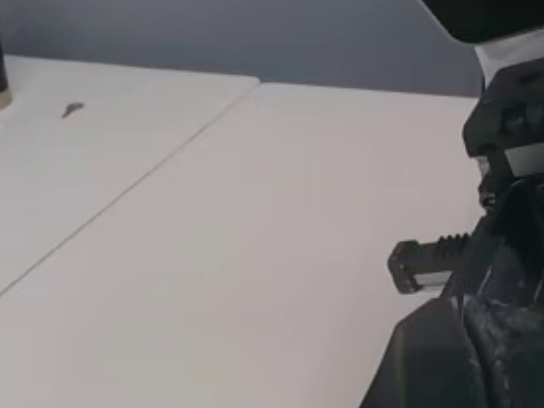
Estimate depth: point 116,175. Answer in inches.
Approx. 19.7 inches.
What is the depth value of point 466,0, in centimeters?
Approx. 14.9 centimeters.
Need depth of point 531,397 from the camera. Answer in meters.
Approx. 0.067 meters.
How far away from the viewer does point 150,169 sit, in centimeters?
Approx. 50.7 centimeters.
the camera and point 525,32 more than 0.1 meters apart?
Yes.
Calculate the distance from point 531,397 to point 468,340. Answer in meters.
Approx. 0.012 meters.
